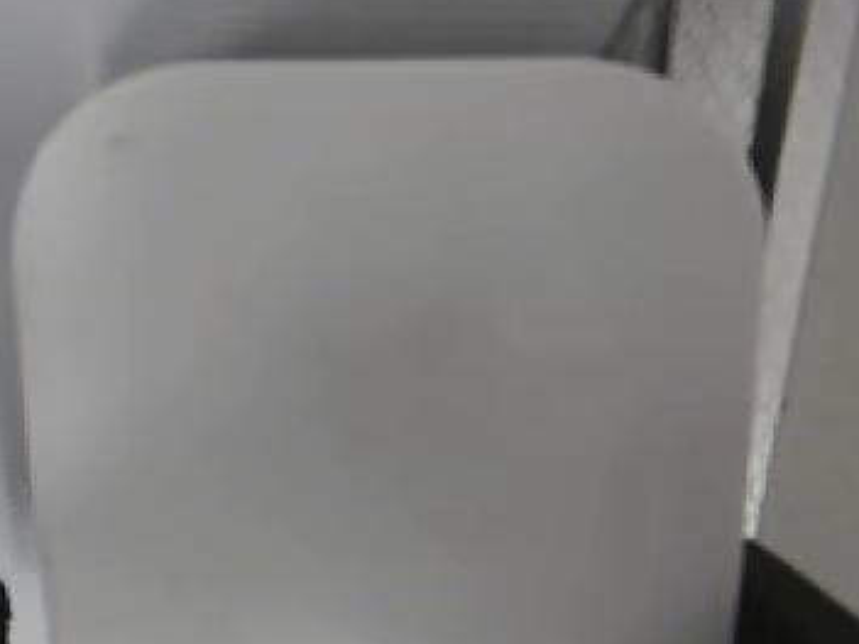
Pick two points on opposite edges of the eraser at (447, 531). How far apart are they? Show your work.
Actual span ~ 6.1 cm
Edges: (37, 531), (740, 531)
Span in pixels = 740 - 37 = 703 px
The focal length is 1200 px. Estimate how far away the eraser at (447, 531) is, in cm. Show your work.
Distance = focal length * actual span / span in pixels = 1200 * 6.1 / 703 = 10.4 cm
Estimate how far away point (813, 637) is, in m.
0.096
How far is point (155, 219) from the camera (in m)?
0.097
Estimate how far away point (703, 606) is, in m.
0.105
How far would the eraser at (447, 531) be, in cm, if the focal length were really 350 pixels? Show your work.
Distance = focal length * actual span / span in pixels = 350 * 6.1 / 703 = 3.0 cm
